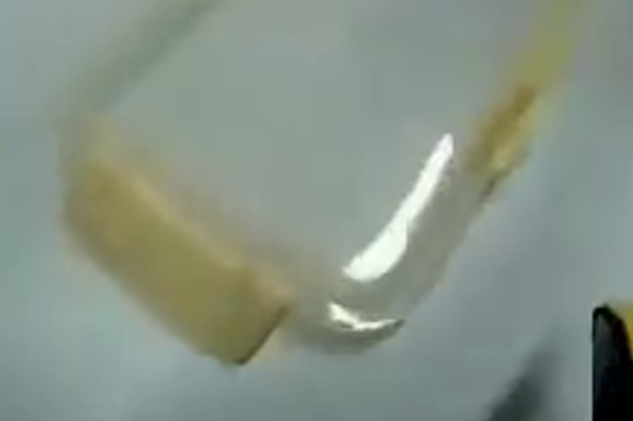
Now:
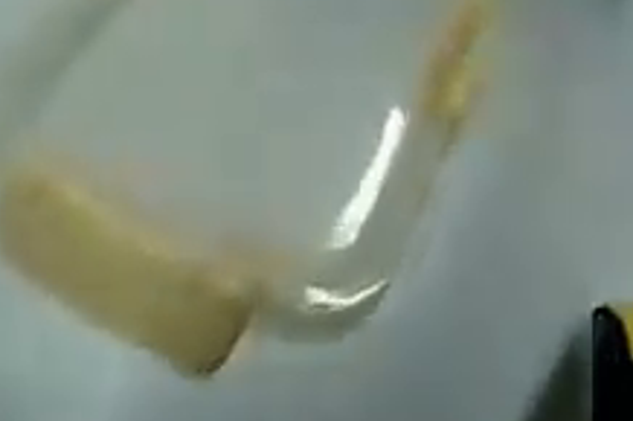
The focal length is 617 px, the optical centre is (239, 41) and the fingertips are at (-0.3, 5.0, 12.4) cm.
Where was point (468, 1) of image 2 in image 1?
[528, 58]
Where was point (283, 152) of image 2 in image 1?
[333, 177]
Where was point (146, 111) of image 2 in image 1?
[217, 121]
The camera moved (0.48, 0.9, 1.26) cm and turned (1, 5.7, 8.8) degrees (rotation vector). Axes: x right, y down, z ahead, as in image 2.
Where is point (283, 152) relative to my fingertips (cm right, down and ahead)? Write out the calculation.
Match in image 1: (333, 177)
Lens distortion: too large to triangulate
Depth ≈ 14.8 cm
Right of the camera = (x − centre x) × depth ÷ focal length = (283 − 239) × 14.8 ÷ 617 = 1.1 cm
Down from the camera = (y − centre y) × depth ÷ focal length = (152 − 41) × 14.8 ÷ 617 = 2.7 cm
From the fingertips = (right, down, depth) − fingertips = (1.1, 2.7, 14.8) − (-0.3, 5.0, 12.4) = (1.4, -2.3, 2.4) cm
Between the fingers? no
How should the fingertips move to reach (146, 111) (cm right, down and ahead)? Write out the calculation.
Match in image 1: (217, 121)
Lens distortion: small
With the camera's turn undone = (217, 121) rotated by (-1, -5.7, -8.8) degrees = (169, 140)
Disparity in y = 140 − 111 = 29 px
Pixels from centre = 140 − 41 = 99 px
Depth = (focal length × move down − pixels from centre × move ahead) ÷ disparity = (617 × 0.9 − 99 × 1.26) ÷ 29 = (555.3 − 124.74) ÷ 29 = 430.56 ÷ 29 = 14.8 cm
Right of the camera = (x − centre x) × depth ÷ focal length = (146 − 239) × 14.8 ÷ 617 = -2.2 cm
Down from the camera = (y − centre y) × depth ÷ focal length = (111 − 41) × 14.8 ÷ 617 = 1.7 cm
From the fingertips = (right, down, depth) − fingertips = (-2.2, 1.7, 14.8) − (-0.3, 5.0, 12.4) = (-1.9, -3.3, 2.4) cm
Between the fingers? no
